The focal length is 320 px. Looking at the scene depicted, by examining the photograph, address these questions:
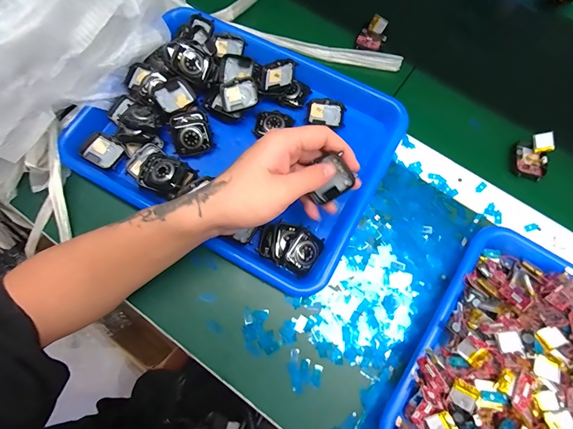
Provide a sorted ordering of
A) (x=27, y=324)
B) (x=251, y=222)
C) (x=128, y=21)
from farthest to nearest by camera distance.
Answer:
(x=128, y=21)
(x=27, y=324)
(x=251, y=222)

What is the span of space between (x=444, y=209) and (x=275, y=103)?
0.232m

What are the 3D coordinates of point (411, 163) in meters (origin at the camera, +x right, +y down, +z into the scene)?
(0.147, -0.060, 0.371)

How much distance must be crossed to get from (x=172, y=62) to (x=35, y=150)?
177mm

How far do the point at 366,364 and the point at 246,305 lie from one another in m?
0.134

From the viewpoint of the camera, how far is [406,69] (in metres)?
0.410

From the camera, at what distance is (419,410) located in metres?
0.279

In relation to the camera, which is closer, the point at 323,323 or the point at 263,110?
the point at 323,323

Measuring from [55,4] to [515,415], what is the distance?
529 millimetres

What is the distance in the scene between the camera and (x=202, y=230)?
255mm

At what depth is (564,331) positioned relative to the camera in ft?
0.931

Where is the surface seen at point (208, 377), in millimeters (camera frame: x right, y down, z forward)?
(-104, 217, 419)

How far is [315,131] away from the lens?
0.257 m

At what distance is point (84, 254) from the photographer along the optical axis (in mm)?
269

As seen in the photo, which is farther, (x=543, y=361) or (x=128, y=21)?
(x=128, y=21)

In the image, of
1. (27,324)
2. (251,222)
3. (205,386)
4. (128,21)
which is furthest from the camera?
(205,386)

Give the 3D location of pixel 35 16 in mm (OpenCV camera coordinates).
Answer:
(-228, -180, 286)

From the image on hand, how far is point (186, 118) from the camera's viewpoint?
36.2 cm

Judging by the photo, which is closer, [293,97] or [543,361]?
[543,361]

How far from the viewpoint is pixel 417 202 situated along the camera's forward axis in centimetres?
35.8

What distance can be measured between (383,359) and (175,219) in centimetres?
24.0

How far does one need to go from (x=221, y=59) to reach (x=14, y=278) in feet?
1.017

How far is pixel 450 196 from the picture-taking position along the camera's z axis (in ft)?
1.184
